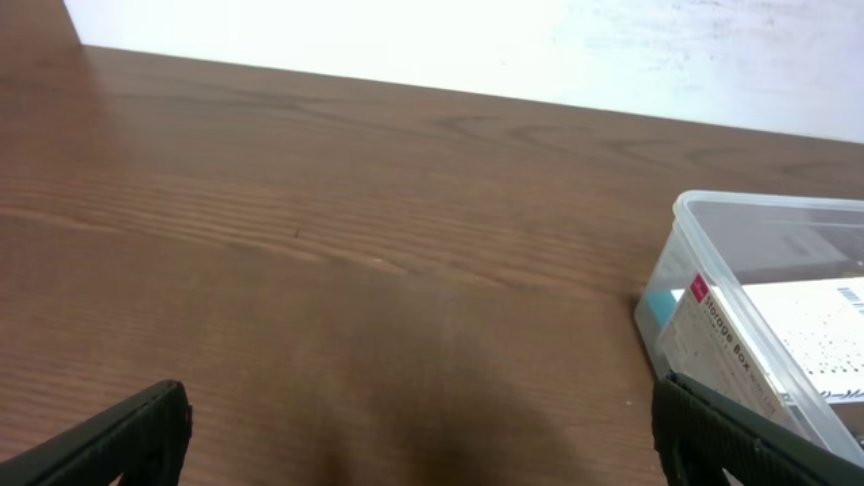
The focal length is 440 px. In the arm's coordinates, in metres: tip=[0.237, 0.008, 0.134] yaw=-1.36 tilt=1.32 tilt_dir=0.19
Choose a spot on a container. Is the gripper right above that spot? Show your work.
Container: pixel (748, 316)
Spot straight below the gripper: below the picture
Gap right in the picture ≈ 0.143 m
Gap up in the picture ≈ 0.074 m
Picture right, in the arm's axes = (cos(yaw), sin(yaw)) = (cos(-1.36), sin(-1.36)) = (0.209, -0.978)
Picture up, in the arm's axes = (-sin(yaw), cos(yaw)) = (0.978, 0.209)
Move = gap right × picture right + gap up × picture up = 0.143 × (0.209, -0.978) + 0.074 × (0.978, 0.209) = (0.102, -0.124) m
Target = tip + move = (0.237, 0.008) + (0.102, -0.124) = (0.339, -0.116) m
Length of the move = √(0.102² + (-0.124)²) = 0.161 m
Lined up (within 0.02 m)? 0.161 ≥ 0.02, so no
